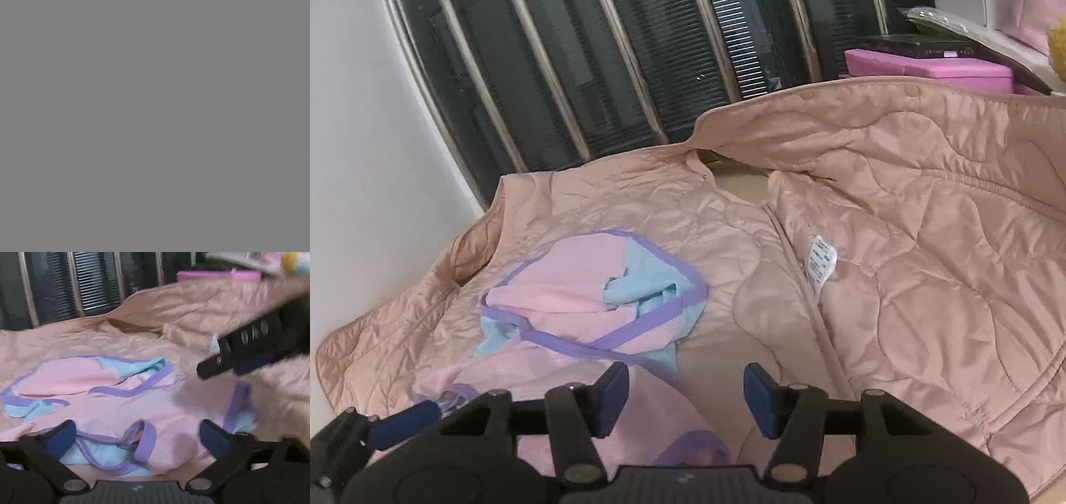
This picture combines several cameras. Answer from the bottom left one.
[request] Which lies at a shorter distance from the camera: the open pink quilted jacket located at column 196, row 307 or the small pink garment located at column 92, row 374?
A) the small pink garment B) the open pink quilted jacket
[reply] A
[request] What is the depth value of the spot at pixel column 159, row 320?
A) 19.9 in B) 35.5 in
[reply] A
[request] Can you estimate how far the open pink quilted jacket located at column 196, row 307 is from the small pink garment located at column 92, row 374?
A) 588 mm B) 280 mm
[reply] B
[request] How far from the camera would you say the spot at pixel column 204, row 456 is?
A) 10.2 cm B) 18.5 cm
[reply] B
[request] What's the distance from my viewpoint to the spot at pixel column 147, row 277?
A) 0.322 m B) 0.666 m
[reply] B
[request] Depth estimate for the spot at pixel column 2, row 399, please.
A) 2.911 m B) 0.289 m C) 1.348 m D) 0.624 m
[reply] B
